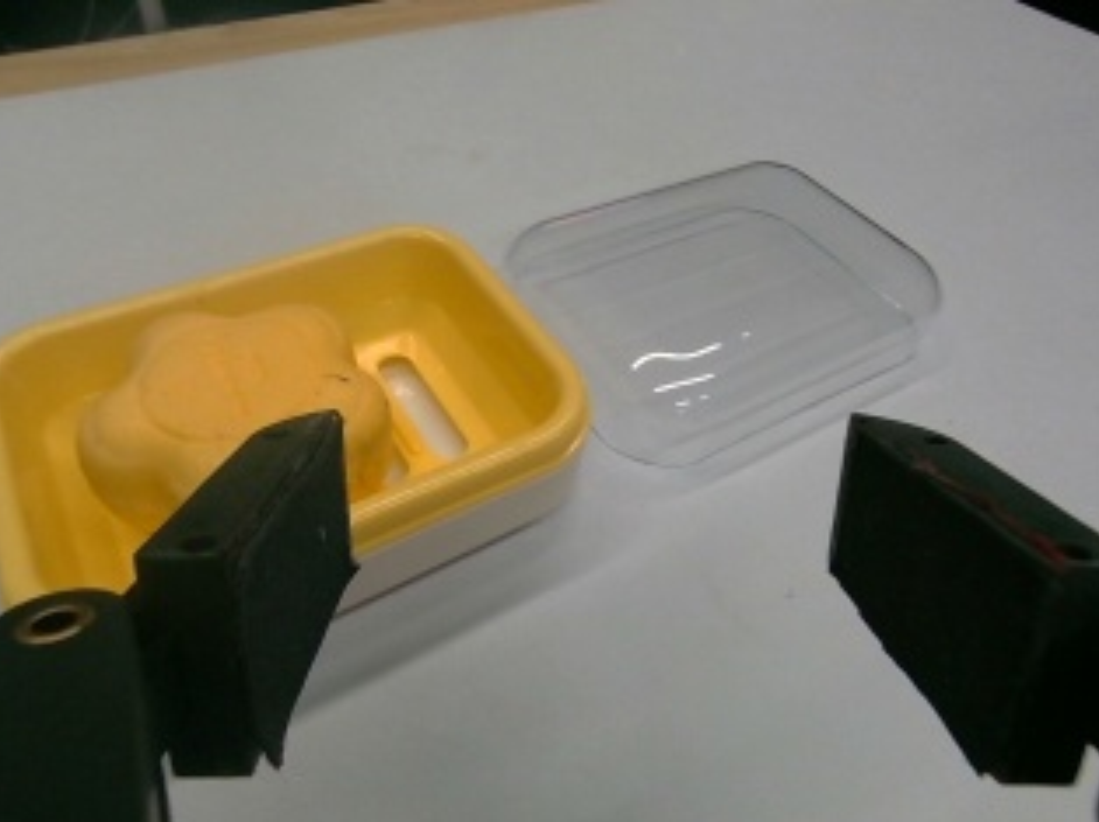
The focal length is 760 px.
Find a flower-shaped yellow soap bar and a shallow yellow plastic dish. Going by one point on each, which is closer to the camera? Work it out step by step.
Flower-shaped yellow soap bar: pixel (232, 376), depth ~ 16.3 cm
Shallow yellow plastic dish: pixel (470, 365), depth ~ 21.5 cm
Depths: 16.3 < 21.5
Answer: flower-shaped yellow soap bar
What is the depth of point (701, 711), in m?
0.17
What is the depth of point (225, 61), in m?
0.35
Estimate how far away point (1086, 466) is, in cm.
22.7
